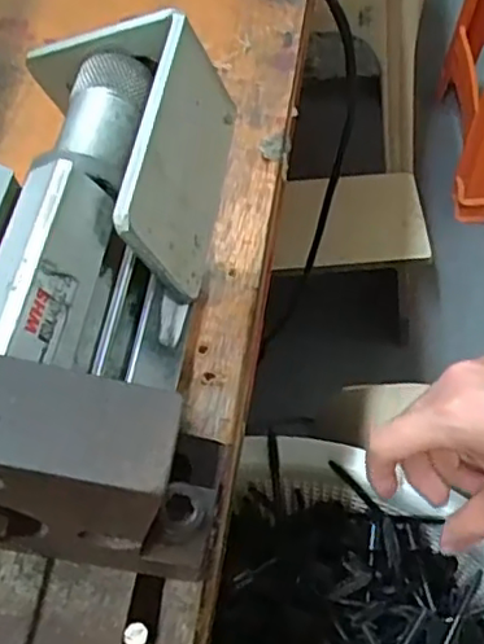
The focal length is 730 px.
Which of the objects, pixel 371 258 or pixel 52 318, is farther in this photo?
pixel 371 258

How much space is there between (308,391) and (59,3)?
736 mm

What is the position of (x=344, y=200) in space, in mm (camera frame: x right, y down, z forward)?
(135, -160, 952)

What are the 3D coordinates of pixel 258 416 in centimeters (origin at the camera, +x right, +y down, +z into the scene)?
(2.4, 13.0, 100.5)

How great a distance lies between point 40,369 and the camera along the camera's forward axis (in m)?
0.13

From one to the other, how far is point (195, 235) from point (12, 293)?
0.06 metres

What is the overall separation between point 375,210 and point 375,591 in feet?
2.15

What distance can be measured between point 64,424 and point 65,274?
39mm

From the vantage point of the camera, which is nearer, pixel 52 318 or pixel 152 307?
pixel 52 318

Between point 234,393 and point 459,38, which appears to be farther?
point 459,38

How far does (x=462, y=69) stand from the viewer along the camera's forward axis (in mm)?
1229

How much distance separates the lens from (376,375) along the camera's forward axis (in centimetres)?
103.9

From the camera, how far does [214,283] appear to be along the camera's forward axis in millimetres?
261

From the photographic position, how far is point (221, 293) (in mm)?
259

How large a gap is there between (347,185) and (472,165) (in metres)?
0.28

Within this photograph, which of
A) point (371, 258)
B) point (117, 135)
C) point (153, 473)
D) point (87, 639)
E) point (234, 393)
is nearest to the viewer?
point (153, 473)

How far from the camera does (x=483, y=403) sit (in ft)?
1.05

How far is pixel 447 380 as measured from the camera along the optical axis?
338 mm

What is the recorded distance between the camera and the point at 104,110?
0.674 ft

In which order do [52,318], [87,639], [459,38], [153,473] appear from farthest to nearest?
[459,38]
[87,639]
[52,318]
[153,473]

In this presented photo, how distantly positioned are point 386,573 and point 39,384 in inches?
12.20

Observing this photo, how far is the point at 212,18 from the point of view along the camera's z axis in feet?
1.11

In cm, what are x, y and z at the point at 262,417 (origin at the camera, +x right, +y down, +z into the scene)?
(2.9, 13.2, 100.8)
